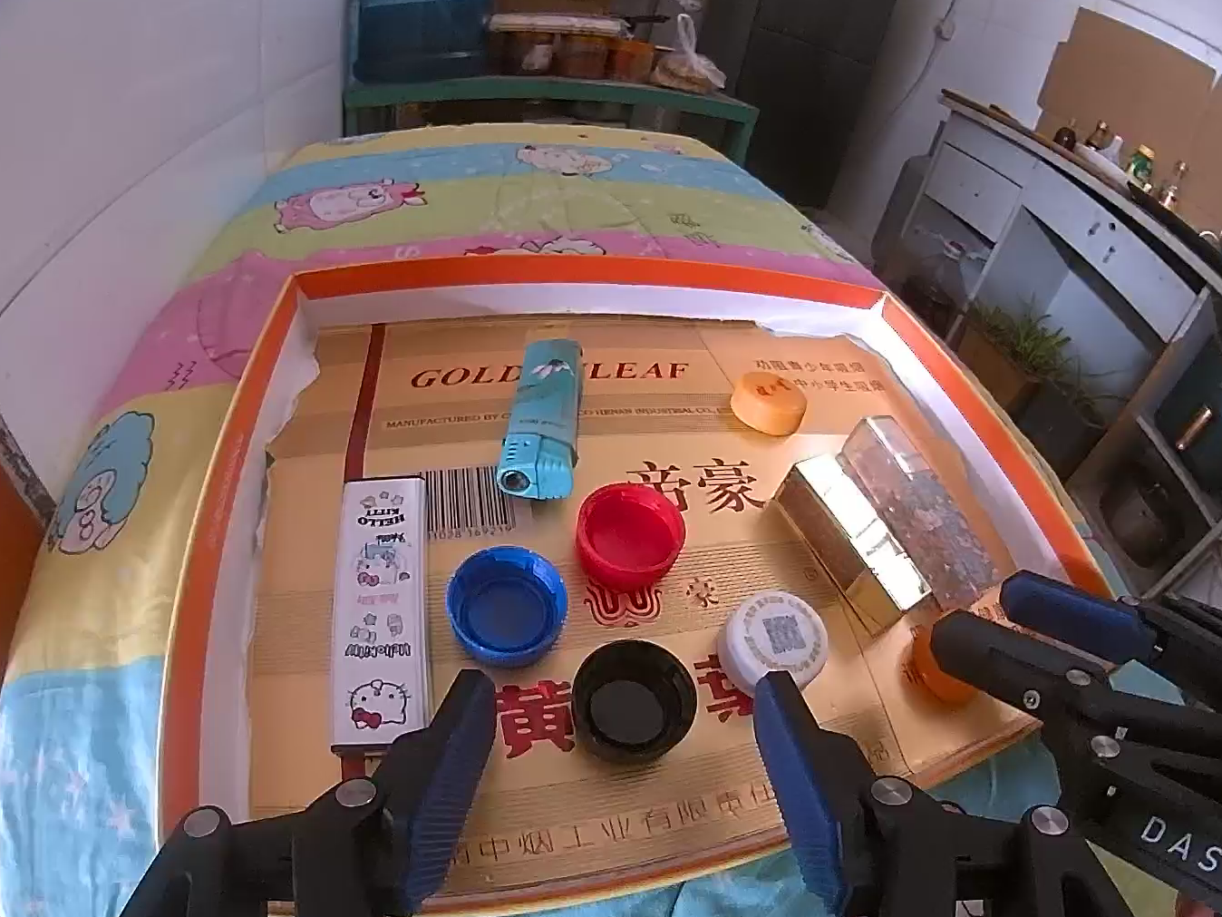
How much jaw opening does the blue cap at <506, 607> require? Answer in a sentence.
The real width of the blue cap at <506, 607> is roughly 3.1 cm.
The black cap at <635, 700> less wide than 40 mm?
yes
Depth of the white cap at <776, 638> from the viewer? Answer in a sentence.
In camera coordinates, the white cap at <776, 638> has a depth of 14.3 cm.
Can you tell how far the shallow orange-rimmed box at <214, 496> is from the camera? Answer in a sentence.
From the viewpoint of this photo, the shallow orange-rimmed box at <214, 496> is 12.0 cm away.
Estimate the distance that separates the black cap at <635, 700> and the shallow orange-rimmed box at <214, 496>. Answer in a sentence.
From the black cap at <635, 700> to the shallow orange-rimmed box at <214, 496> it is 12.5 cm.
